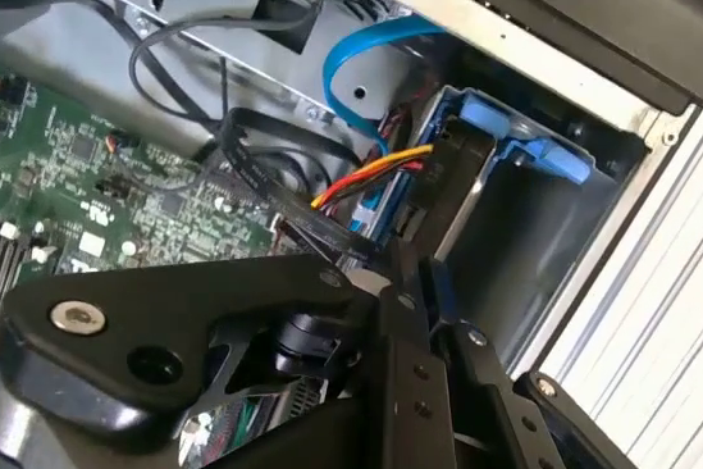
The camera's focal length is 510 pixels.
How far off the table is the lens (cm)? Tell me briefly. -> It's 33.3 centimetres up.
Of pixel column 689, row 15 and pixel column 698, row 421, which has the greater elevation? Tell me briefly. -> Pixel column 689, row 15 is higher.
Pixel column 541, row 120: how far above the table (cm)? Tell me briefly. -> Its height is 15.5 centimetres.
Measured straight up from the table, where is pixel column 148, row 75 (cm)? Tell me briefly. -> It's 0.0 centimetres up.
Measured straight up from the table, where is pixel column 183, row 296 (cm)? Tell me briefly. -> Its height is 25.1 centimetres.
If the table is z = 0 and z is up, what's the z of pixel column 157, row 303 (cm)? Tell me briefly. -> Its height is 25.5 centimetres.
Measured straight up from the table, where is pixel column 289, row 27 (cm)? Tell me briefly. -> It's 10.4 centimetres up.
